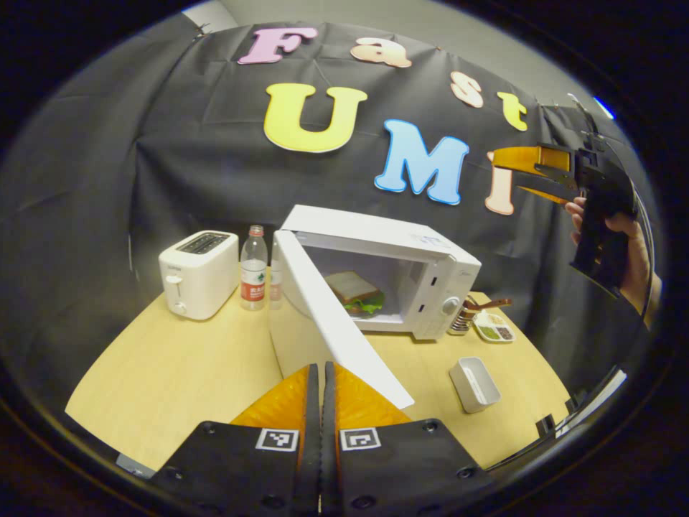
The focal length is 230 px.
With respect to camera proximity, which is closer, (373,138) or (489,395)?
(489,395)

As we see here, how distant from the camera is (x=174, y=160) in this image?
0.570 m

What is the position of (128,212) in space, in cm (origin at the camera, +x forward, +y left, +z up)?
(54.9, 78.9, 20.6)

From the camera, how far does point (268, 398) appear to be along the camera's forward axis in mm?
90

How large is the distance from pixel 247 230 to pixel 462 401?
0.843 meters

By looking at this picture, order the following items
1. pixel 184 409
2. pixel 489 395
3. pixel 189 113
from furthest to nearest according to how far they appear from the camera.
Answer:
1. pixel 189 113
2. pixel 489 395
3. pixel 184 409

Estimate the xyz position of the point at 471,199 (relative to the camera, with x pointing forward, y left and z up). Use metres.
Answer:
(0.834, -0.543, 0.278)

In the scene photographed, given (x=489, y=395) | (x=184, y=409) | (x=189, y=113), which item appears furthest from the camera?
(x=189, y=113)

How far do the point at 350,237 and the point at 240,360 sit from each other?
0.363 metres

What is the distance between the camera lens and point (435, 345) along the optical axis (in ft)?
1.828

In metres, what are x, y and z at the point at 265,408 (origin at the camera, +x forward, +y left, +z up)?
(0.081, 0.035, -0.080)

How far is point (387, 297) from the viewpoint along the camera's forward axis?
0.646 meters

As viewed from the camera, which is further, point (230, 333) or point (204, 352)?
point (230, 333)

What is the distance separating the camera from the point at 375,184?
77.9cm

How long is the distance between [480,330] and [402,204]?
1.905ft

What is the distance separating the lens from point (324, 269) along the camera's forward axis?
2.256 feet

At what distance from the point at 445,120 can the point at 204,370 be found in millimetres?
1145

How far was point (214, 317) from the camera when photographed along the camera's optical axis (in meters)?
0.492

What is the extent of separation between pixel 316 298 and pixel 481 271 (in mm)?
975

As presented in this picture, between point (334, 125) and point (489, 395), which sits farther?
point (334, 125)

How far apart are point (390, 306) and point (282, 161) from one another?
610 millimetres

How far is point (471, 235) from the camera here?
888 mm

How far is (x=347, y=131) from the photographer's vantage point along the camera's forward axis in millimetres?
673
